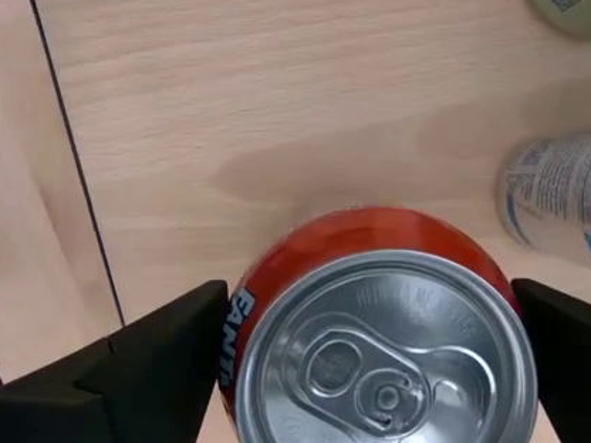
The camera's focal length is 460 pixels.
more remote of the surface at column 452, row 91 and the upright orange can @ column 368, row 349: the surface at column 452, row 91
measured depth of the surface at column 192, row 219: 209 mm
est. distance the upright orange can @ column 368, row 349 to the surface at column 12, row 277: 227 mm
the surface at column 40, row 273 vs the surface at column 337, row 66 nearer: the surface at column 337, row 66
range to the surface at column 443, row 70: 196 mm
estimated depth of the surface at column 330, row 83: 199 mm
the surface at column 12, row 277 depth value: 247 mm
